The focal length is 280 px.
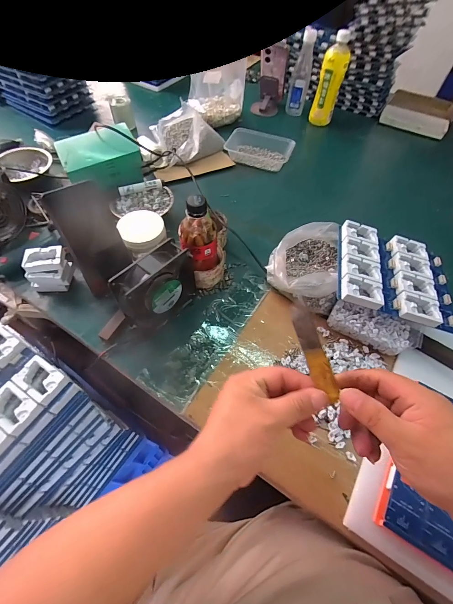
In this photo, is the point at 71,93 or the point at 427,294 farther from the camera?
the point at 71,93

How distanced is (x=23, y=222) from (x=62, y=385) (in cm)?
38.8

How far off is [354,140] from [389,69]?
0.189 meters

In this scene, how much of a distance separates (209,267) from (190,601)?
0.420 meters

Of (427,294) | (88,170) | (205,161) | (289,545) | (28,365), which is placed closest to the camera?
(289,545)

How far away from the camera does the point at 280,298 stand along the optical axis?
511 millimetres

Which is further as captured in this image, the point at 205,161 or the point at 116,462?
the point at 205,161

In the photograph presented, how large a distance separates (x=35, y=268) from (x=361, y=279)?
510 mm

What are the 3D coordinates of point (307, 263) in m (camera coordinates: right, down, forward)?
(0.154, -0.073, 0.540)

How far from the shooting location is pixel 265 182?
0.712m

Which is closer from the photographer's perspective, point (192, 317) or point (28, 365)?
point (28, 365)

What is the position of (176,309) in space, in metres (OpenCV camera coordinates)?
(-0.085, 0.014, 0.481)

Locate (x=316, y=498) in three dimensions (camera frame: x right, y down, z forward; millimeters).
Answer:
(114, 249, 359)

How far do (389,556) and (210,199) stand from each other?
66.3 cm

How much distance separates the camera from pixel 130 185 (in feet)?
1.885

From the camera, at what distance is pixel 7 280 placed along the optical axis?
504 mm

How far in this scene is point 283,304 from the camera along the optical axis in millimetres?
508

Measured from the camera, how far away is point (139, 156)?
575mm

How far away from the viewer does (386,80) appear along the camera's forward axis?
78.3 cm

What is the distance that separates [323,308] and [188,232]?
0.829 ft

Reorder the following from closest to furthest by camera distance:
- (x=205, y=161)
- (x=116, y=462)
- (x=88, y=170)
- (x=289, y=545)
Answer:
(x=289, y=545)
(x=88, y=170)
(x=116, y=462)
(x=205, y=161)

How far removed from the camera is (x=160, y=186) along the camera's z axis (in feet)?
1.952

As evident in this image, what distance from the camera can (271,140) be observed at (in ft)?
2.382
